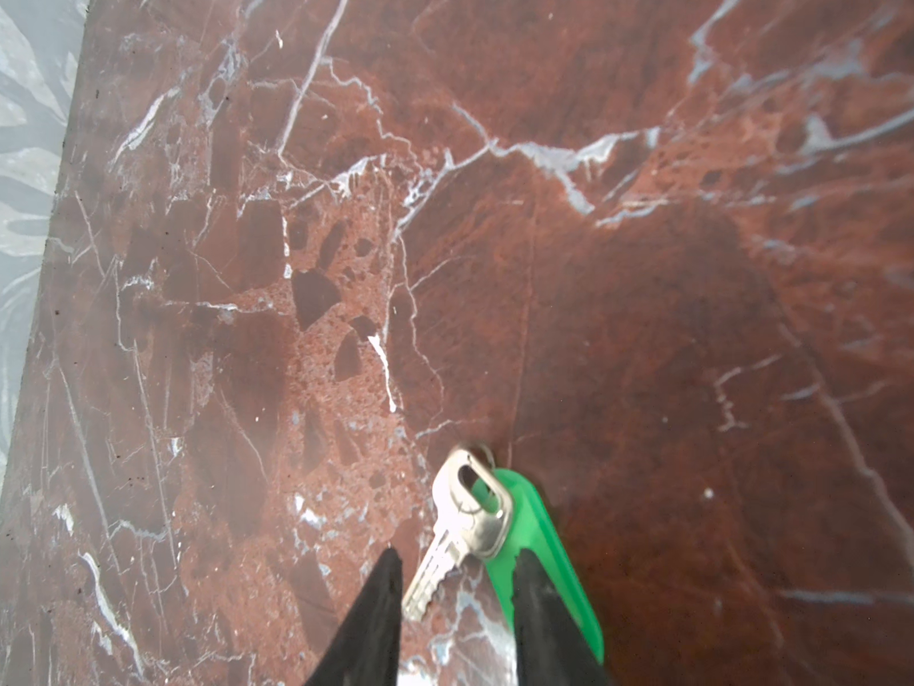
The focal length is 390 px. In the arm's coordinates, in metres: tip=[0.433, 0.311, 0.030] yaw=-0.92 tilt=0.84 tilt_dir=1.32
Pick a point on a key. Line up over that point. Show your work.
Key: pixel (472, 530)
Where the gripper would land: (473, 551)
Error right in the picture ≈ 0.000 m
Error up in the picture ≈ 0.005 m
Picture right, in the arm's axes = (cos(yaw), sin(yaw)) = (cos(-0.92), sin(-0.92)) = (0.606, -0.796)
Picture up, in the arm's axes = (-sin(yaw), cos(yaw)) = (0.796, 0.606)
Move = error right · picture right + error up · picture up = 0.000 · (0.606, -0.796) + 0.005 · (0.796, 0.606) = (0.004, 0.003) m
Goal = tip + move = (0.433, 0.311) + (0.004, 0.003) = (0.437, 0.314) m
Distance to move = √(0.004² + 0.003²) = 0.005 m
Already lined up (within 0.02 m)? 0.005 < 0.02, so yes
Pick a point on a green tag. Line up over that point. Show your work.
Green tag: pixel (533, 532)
Where the gripper would land: (473, 551)
Error right in the picture ≈ 0.018 m
Error up in the picture ≈ 0.007 m
Picture right, in the arm's axes = (cos(yaw), sin(yaw)) = (cos(-0.92), sin(-0.92)) = (0.606, -0.796)
Picture up, in the arm's axes = (-sin(yaw), cos(yaw)) = (0.796, 0.606)
Move = error right · picture right + error up · picture up = 0.018 · (0.606, -0.796) + 0.007 · (0.796, 0.606) = (0.016, -0.010) m
Goal = tip + move = (0.433, 0.311) + (0.016, -0.010) = (0.449, 0.301) m
Distance to move = √(0.016² + (-0.010)²) = 0.019 m
Already lined up (within 0.02 m)? 0.019 < 0.02, so yes
